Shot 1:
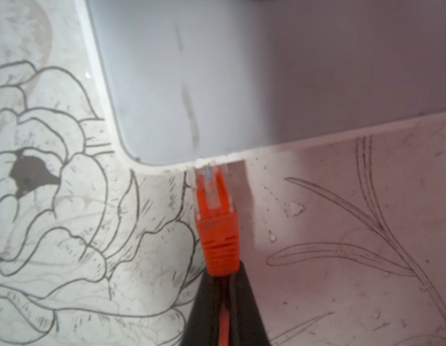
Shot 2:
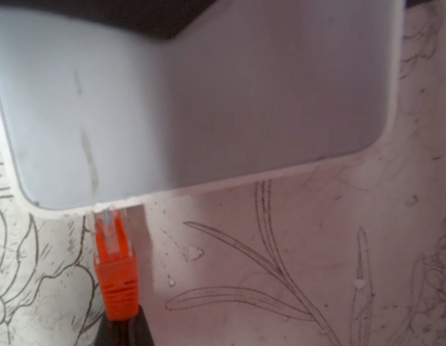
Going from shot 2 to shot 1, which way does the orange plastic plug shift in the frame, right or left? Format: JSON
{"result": "right"}
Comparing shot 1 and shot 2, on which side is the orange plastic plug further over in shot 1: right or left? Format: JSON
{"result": "right"}
